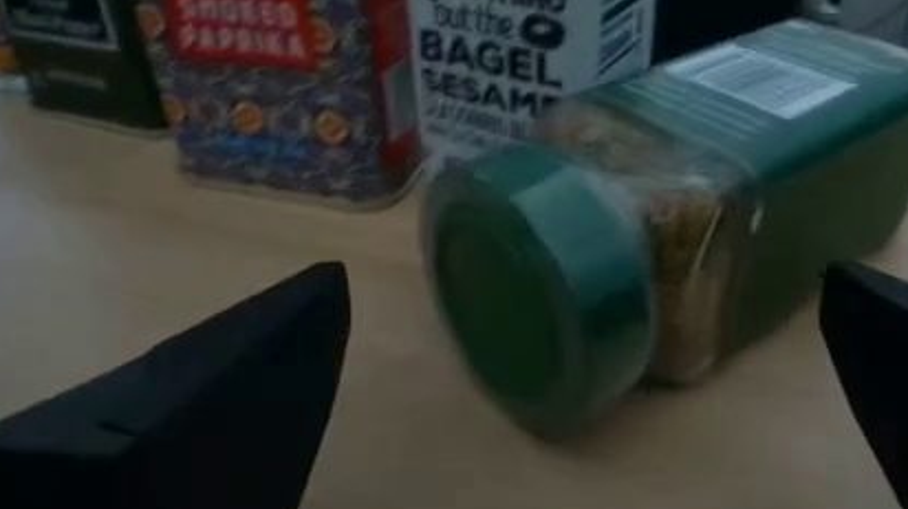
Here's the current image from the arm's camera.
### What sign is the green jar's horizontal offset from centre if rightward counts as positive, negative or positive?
positive

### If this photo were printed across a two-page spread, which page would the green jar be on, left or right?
right

